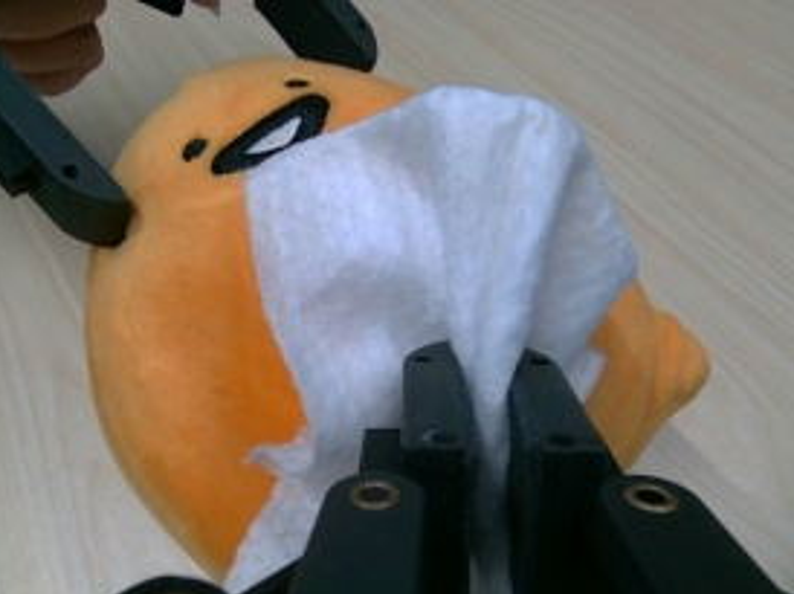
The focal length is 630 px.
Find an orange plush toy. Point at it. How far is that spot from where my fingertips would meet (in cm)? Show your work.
Where the fingertips would meet: pixel (460, 384), depth ≈ 11.2 cm
Orange plush toy: pixel (204, 378), depth ≈ 11.1 cm
Forward = object depth − fingertip depth = 11.1 − 11.2 = -0.1 cm
Right of the fingertips ≈ -4.5 cm
Down from the fingertips ≈ -0.1 cm
Distance = √(forward² + right² + down²) = √((-0.1)² + (-4.5)² + (-0.1)²) = 4.5 cm
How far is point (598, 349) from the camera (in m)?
0.124
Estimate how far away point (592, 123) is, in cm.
29.4
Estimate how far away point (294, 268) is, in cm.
10.7
